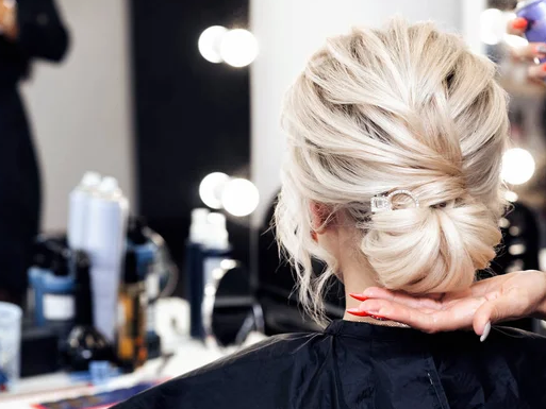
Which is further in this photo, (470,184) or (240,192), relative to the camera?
(240,192)

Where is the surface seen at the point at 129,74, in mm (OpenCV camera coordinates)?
(-385, -348, 2076)

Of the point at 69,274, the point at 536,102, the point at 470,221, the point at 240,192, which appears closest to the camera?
the point at 470,221

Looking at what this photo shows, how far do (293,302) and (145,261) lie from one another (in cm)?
36

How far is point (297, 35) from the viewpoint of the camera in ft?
6.11

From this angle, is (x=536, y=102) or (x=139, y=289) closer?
(x=139, y=289)

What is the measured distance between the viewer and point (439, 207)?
2.95ft

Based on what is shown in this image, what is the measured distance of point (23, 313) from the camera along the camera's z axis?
1.69 metres

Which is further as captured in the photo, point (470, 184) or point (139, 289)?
point (139, 289)

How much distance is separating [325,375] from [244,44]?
118 cm

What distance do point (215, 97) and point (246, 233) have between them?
17.0 inches

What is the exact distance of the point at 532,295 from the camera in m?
1.02

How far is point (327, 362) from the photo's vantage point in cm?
97

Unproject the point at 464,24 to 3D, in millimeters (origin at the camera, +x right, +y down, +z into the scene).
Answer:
(470, -441, 1892)

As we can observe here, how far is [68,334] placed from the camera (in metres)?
1.58

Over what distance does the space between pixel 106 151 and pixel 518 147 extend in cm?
121

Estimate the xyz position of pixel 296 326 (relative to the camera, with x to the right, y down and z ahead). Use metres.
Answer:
(0.05, 0.28, 1.76)

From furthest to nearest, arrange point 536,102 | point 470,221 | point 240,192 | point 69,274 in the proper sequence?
point 536,102 > point 240,192 > point 69,274 > point 470,221

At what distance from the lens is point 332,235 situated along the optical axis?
3.34 feet

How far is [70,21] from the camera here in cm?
200

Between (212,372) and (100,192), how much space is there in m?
0.74

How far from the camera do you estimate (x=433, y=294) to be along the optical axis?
97 centimetres

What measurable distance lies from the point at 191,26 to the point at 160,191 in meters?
0.48
